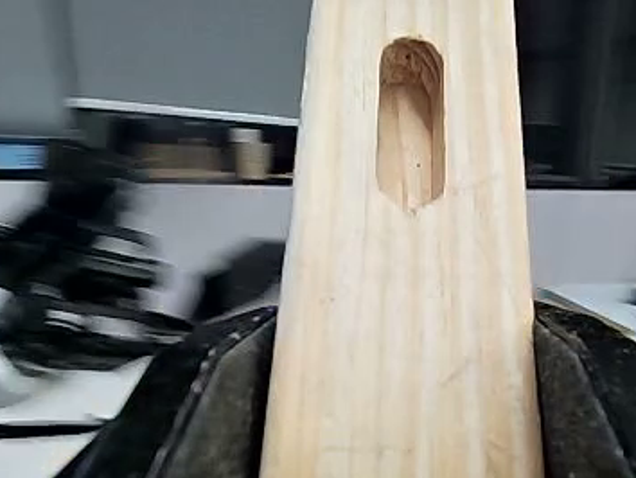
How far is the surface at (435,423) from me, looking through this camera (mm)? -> 72 mm
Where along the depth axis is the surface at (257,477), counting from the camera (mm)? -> 78 mm
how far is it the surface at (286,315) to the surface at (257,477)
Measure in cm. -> 2.4 cm
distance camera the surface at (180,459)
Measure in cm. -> 5.8 cm
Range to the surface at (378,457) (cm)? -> 7.1 cm
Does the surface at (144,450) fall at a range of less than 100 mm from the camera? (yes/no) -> Yes
